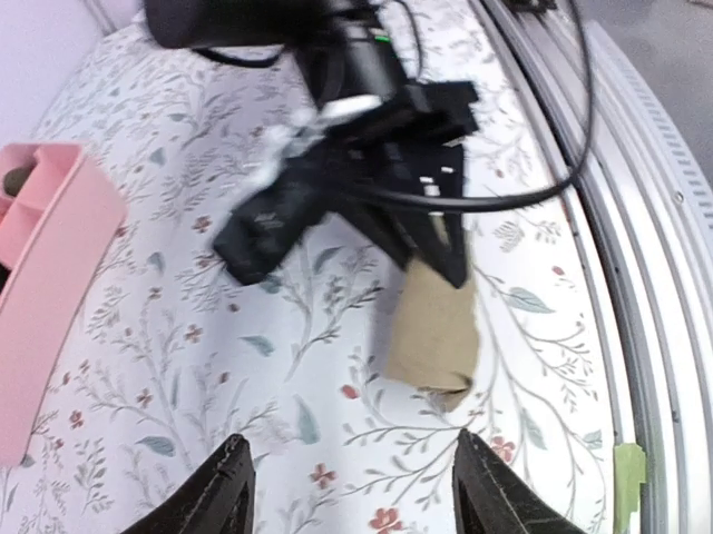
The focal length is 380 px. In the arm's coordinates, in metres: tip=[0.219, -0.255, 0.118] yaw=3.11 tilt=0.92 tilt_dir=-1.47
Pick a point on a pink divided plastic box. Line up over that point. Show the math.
Pink divided plastic box: pixel (62, 219)
Where the gripper would land: (389, 443)
Offset right in the image ≈ -0.244 m
Offset up in the image ≈ 0.140 m
Image right, in the arm's axes = (cos(yaw), sin(yaw)) = (cos(3.11), sin(3.11)) = (-1.000, 0.032)
Image up, in the arm's axes = (-sin(yaw), cos(yaw)) = (-0.032, -1.000)
Move = offset right · image right + offset up · image up = -0.244 · (-1.000, 0.032) + 0.140 · (-0.032, -1.000) = (0.240, -0.148) m
New position = tip + move = (0.219, -0.255) + (0.240, -0.148) = (0.459, -0.403) m
Length of the move = √(0.240² + (-0.148)²) = 0.282 m
Lined up to begin with (within 0.02 m)? 0.282 ≥ 0.02, so no
